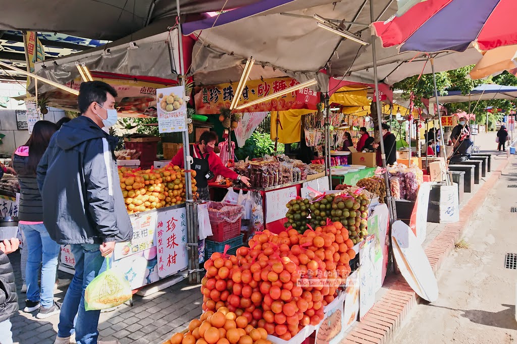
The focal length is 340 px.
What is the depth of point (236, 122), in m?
8.609
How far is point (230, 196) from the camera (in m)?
5.656
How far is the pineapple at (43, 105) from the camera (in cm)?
641.8
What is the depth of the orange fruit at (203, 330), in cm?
193.7
